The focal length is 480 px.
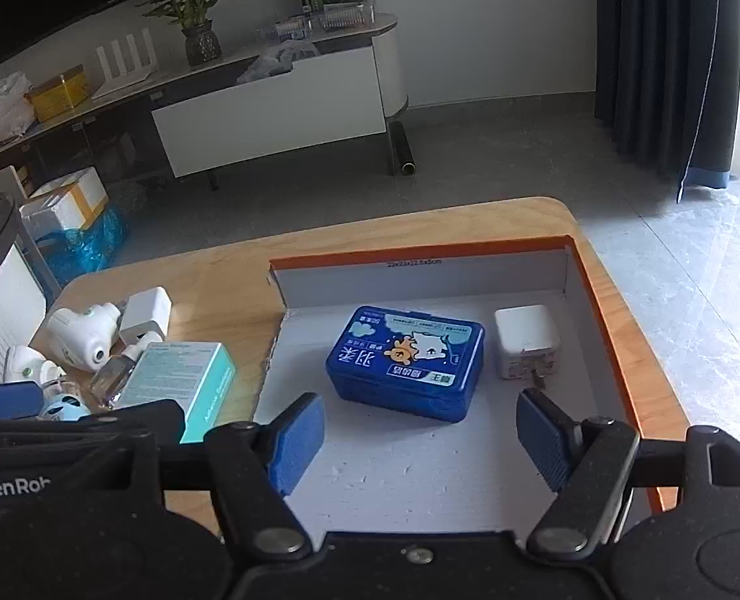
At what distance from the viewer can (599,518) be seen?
2.29 inches

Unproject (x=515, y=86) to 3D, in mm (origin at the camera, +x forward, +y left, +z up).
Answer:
(1454, -475, 717)

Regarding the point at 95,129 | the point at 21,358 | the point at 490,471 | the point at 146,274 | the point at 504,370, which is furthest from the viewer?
the point at 95,129

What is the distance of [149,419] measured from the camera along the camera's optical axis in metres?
0.14

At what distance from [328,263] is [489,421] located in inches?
6.34

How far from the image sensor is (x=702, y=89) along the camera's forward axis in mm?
804

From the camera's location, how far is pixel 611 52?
1156 mm

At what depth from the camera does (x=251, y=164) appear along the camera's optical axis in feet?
5.16

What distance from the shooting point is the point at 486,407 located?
0.904 ft

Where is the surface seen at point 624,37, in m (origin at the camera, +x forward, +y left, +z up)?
(1.030, -0.669, 0.710)

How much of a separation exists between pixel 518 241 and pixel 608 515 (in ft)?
0.91

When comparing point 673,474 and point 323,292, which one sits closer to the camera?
point 673,474

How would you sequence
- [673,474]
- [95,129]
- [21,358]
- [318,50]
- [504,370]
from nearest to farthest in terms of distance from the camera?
1. [673,474]
2. [504,370]
3. [21,358]
4. [318,50]
5. [95,129]

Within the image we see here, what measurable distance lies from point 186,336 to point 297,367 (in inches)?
4.72

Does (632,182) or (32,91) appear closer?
(632,182)

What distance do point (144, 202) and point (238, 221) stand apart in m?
0.47

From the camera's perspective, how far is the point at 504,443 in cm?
25.5

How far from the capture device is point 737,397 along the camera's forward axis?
612 millimetres

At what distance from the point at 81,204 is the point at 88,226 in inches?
2.65

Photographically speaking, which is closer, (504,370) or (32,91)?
(504,370)

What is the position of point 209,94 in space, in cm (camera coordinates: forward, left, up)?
(105.7, 40.0, 49.1)

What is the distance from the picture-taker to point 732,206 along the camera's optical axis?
967 mm

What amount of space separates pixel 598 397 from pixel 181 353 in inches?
10.67
